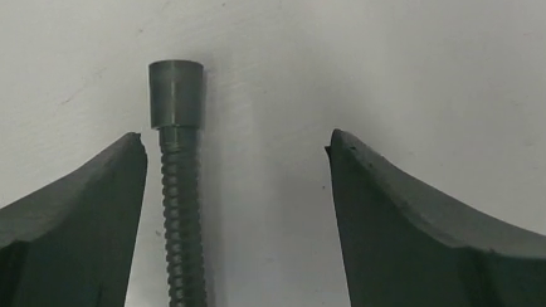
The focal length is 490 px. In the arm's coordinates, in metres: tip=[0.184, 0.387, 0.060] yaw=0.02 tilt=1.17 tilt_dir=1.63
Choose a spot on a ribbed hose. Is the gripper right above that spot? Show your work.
Ribbed hose: at (179, 140)
Going straight down, the gripper lands at: (251, 164)
Error right in the image ≈ -0.026 m
Error up in the image ≈ 0.008 m
Image right, in the arm's axes = (cos(yaw), sin(yaw)) = (cos(0.02), sin(0.02)) = (1.000, 0.020)
Image up, in the arm's axes = (-sin(yaw), cos(yaw)) = (-0.020, 1.000)
Move = error right × image right + error up × image up = -0.026 × (1.000, 0.020) + 0.008 × (-0.020, 1.000) = (-0.026, 0.007) m
New position = tip + move = (0.184, 0.387) + (-0.026, 0.007) = (0.158, 0.394) m
Length of the move = √((-0.026)² + 0.007²) = 0.027 m
Lined up (within 0.02 m)? 0.027 ≥ 0.02, so no
